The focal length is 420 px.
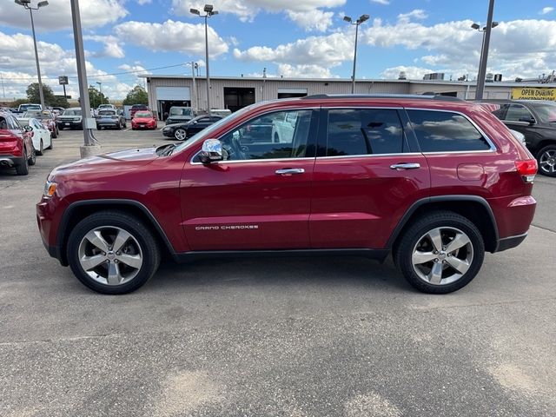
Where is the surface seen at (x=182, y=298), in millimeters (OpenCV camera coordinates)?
(-868, 820, 3801)

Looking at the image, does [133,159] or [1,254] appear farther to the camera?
[1,254]

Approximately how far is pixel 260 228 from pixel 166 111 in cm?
4623

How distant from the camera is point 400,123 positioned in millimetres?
3758

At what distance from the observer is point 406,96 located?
3926 mm

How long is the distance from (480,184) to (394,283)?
1.24m

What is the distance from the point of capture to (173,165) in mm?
3602

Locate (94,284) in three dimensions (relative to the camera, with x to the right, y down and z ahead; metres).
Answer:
(-1.67, 0.69, 3.79)

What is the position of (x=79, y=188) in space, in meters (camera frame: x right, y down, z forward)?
(-1.70, -0.18, 3.57)

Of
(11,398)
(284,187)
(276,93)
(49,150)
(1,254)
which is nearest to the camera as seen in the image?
(11,398)

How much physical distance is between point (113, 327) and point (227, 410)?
1357 millimetres

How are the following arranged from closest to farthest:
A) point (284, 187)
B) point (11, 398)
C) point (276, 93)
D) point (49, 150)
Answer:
point (11, 398) < point (284, 187) < point (49, 150) < point (276, 93)

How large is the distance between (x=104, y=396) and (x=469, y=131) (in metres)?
3.57

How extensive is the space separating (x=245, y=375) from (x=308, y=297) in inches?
48.8

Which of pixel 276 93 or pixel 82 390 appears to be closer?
pixel 82 390

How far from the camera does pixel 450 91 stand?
123 ft

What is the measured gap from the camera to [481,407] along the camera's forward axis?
8.01ft

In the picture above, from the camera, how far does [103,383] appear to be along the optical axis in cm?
264

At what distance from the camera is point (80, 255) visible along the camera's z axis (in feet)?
12.2

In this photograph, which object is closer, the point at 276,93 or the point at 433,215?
the point at 433,215

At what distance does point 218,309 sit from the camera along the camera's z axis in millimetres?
3600

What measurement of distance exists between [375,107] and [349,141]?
41cm

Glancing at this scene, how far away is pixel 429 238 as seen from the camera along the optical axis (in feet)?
12.5
